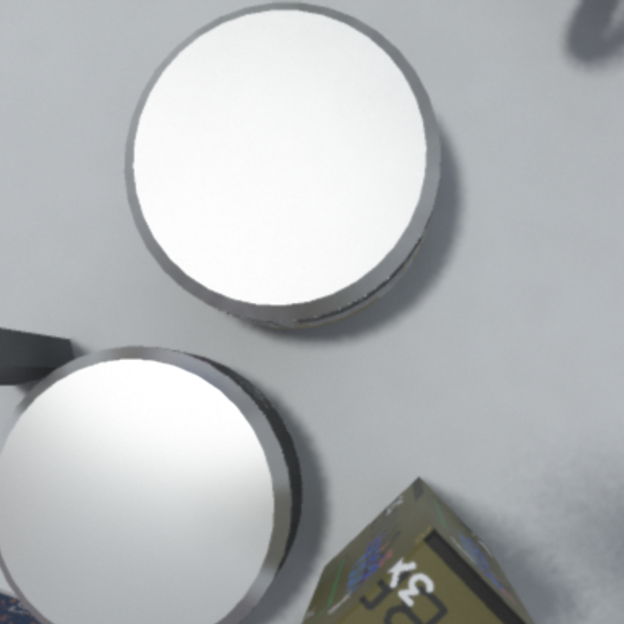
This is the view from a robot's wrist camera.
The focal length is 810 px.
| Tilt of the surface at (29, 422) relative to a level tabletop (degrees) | 1 |
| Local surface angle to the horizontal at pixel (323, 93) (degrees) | 0 |
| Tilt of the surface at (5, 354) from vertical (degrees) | 0 |
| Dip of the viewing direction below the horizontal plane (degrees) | 82 |
